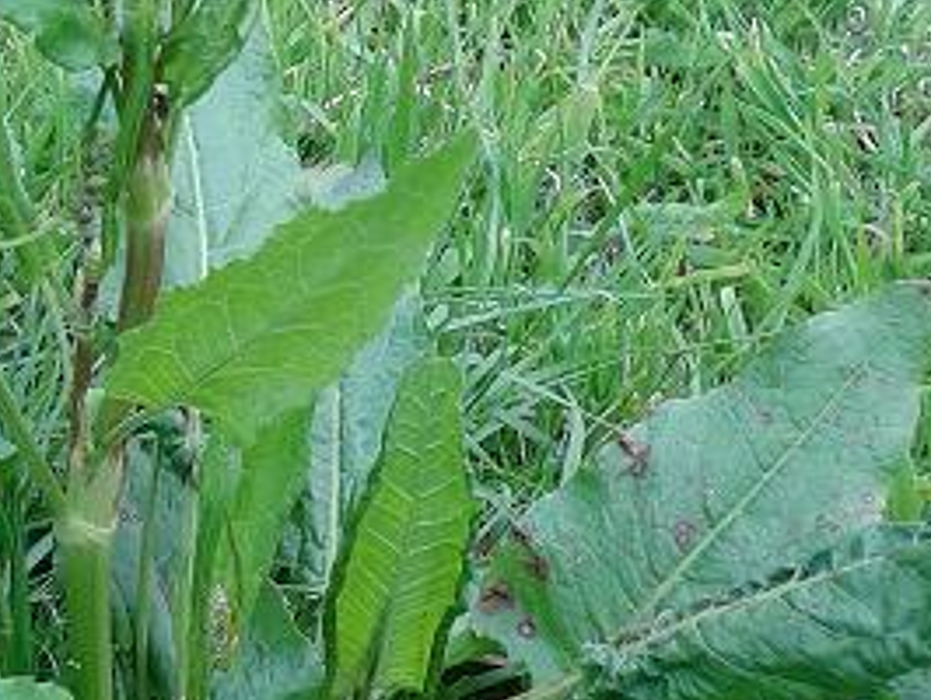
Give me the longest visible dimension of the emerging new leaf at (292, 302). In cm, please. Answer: Roughly 10.0 cm
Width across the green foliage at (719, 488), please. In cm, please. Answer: Roughly 5.9 cm
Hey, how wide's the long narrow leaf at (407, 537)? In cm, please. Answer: Roughly 2.9 cm
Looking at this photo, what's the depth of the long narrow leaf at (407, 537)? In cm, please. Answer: Roughly 95.6 cm
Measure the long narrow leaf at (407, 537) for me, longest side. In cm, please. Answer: Roughly 8.8 cm
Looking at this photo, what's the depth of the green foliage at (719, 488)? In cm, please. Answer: Roughly 106.2 cm
